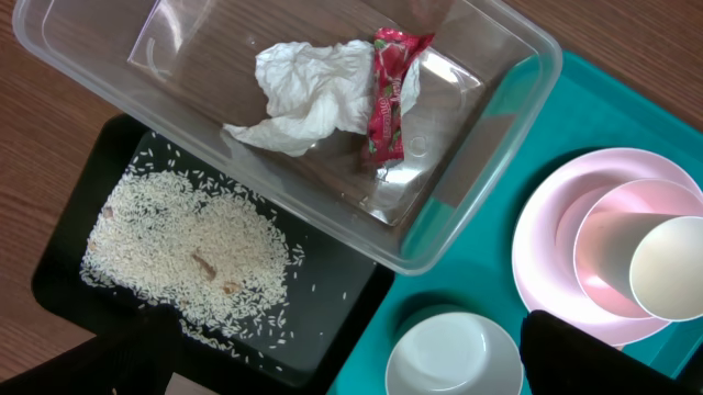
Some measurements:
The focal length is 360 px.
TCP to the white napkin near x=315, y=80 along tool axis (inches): 9
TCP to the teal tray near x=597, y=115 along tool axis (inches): 10
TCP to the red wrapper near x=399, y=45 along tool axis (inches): 10
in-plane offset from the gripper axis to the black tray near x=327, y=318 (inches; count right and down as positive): -1, 7
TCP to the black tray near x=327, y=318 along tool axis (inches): 8
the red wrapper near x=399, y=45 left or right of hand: right
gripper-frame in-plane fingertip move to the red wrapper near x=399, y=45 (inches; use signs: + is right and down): 2, -2
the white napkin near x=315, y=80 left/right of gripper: left
